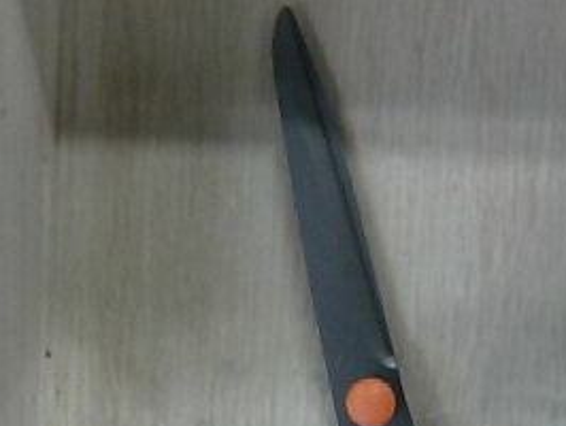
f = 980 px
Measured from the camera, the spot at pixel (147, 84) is two hundred six millimetres away.
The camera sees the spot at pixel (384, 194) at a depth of two hundred millimetres.
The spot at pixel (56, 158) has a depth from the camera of two hundred seven millimetres.
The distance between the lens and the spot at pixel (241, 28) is two hundred four millimetres.
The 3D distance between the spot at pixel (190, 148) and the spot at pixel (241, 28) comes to twenty-six millimetres.
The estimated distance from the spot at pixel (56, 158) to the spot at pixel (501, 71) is ninety-three millimetres.
